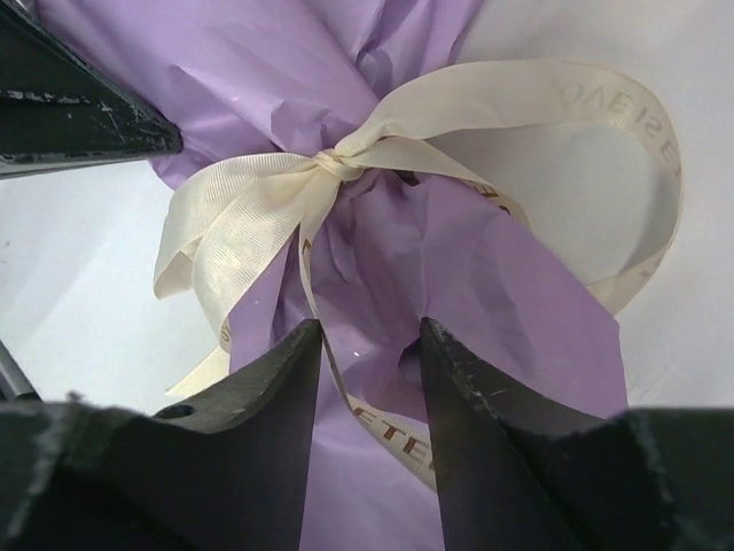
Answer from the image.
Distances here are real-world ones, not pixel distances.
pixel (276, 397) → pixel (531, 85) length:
169 millimeters.
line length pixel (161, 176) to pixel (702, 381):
250 millimeters.
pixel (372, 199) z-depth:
166 millimeters.
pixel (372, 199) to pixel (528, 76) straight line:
87 millimeters.
